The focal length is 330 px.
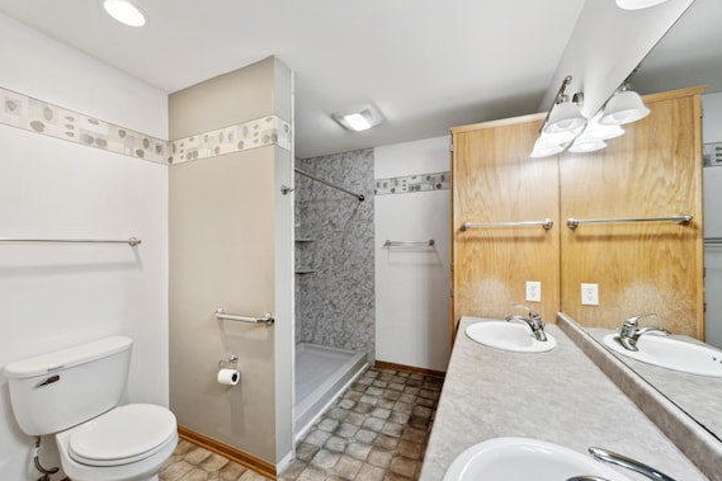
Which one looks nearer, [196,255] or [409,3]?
[409,3]

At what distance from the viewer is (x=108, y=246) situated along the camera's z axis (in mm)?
1804

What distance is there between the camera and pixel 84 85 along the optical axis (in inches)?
67.9

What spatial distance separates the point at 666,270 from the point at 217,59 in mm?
2205

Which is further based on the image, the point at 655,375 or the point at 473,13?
the point at 473,13

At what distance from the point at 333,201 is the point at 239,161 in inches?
62.1

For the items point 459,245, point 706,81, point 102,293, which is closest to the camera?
point 706,81

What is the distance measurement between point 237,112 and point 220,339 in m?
1.31

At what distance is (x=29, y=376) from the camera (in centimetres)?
139

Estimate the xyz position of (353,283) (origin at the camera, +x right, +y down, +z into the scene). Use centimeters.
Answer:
(-8, 43, 328)

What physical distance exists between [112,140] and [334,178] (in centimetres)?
193

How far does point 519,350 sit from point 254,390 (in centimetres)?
138

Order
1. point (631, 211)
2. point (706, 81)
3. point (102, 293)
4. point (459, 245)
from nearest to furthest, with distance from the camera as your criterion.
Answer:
point (706, 81), point (631, 211), point (102, 293), point (459, 245)

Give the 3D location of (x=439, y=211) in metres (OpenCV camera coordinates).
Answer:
(0.68, -0.25, 2.93)

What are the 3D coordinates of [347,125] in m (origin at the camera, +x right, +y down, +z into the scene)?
(-0.11, -0.88, 2.54)

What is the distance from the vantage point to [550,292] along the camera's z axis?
1984 mm

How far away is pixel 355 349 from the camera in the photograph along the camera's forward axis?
3.24 metres

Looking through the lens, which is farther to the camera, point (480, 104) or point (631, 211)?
point (480, 104)

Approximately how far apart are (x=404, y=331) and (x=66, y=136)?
8.91ft

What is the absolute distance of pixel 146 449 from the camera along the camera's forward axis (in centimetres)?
135

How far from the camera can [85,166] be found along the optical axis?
1.72 metres

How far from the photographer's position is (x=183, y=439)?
2025 mm

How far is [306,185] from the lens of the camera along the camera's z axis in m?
3.52
